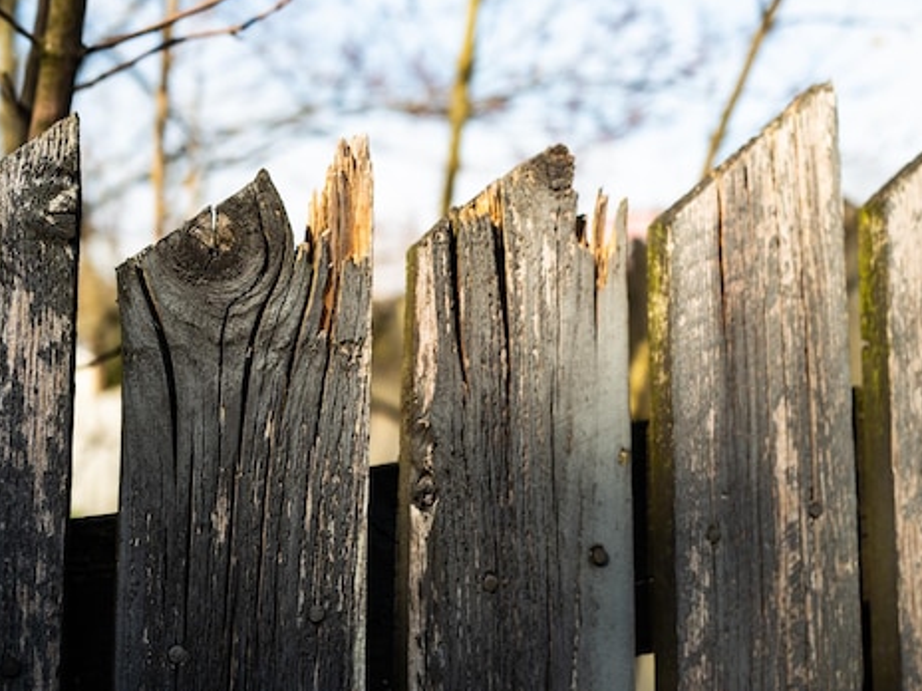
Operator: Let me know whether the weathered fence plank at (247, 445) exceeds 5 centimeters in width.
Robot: Yes
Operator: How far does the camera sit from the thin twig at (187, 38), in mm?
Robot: 883 millimeters
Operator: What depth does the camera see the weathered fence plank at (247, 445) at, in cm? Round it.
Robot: 68 centimeters
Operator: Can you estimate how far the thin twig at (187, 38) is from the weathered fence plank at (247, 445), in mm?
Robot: 292 millimeters
